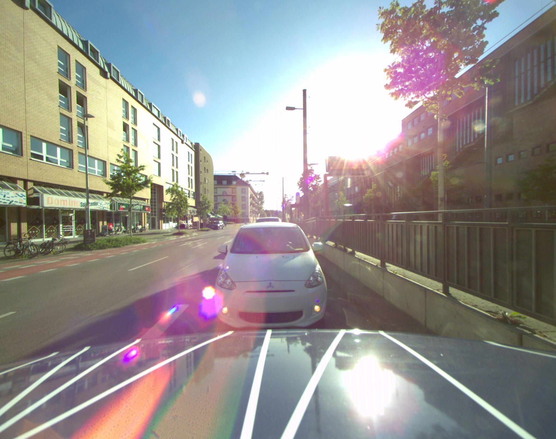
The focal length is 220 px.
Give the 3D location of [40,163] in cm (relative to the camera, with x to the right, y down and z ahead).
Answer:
(-1801, -418, 1580)

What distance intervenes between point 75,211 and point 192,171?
3011 centimetres

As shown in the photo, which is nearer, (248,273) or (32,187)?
(248,273)

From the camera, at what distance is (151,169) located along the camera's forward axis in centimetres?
3109

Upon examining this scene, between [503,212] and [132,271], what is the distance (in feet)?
120

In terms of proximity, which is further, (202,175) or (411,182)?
(202,175)

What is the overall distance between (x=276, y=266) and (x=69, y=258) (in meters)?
13.1

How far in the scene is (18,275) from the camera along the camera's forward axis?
23.7 feet

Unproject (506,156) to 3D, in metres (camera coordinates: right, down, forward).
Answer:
(26.06, -7.21, 26.02)

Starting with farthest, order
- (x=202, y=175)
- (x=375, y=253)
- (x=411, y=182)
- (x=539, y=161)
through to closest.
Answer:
(x=202, y=175), (x=411, y=182), (x=539, y=161), (x=375, y=253)

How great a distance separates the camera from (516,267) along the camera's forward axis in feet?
6.01

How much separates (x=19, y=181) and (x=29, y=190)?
0.81 metres

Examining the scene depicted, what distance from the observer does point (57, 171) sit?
56.2 feet

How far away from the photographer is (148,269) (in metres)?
7.68

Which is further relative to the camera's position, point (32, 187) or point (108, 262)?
point (32, 187)

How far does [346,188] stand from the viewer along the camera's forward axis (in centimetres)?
7916

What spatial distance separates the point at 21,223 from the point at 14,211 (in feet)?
3.05

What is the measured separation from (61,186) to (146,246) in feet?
34.2

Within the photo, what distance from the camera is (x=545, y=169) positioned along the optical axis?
64.4ft

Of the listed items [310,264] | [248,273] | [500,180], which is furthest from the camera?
[500,180]

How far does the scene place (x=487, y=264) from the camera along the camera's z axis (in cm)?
211

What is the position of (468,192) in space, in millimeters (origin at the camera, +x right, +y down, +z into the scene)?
(25902, -3719, 30866)

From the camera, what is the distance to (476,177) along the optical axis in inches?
1170
